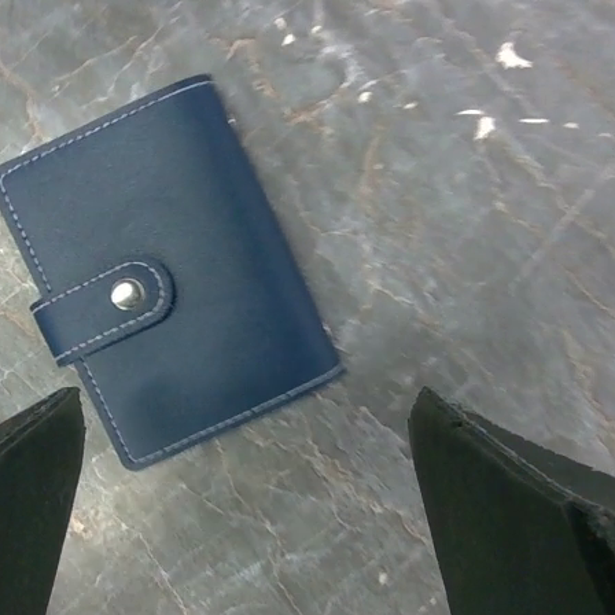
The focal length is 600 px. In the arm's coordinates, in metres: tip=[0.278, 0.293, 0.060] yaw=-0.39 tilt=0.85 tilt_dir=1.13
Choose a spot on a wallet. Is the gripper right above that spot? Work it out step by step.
Wallet: at (176, 312)
Where the gripper would land: (240, 381)
Offset right in the image ~ -0.020 m
Offset up in the image ~ 0.021 m
Image right, in the arm's axes = (cos(yaw), sin(yaw)) = (cos(-0.39), sin(-0.39)) = (0.925, -0.380)
Image up, in the arm's axes = (-sin(yaw), cos(yaw)) = (0.380, 0.925)
Move = offset right * image right + offset up * image up = -0.020 * (0.925, -0.380) + 0.021 * (0.380, 0.925) = (-0.011, 0.027) m
Goal = tip + move = (0.278, 0.293) + (-0.011, 0.027) = (0.267, 0.320) m
Distance to move = sqrt((-0.011)**2 + 0.027**2) = 0.029 m
Lined up (within 0.02 m)? 0.029 >= 0.02, so no
